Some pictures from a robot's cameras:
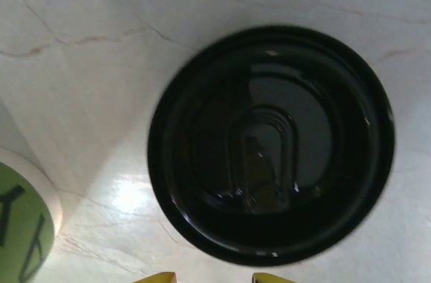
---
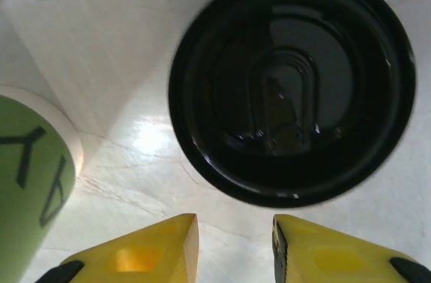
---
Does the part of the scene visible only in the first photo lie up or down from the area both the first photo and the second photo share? up
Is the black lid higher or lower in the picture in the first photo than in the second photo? lower
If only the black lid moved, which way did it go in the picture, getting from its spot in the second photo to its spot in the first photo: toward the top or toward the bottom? toward the bottom
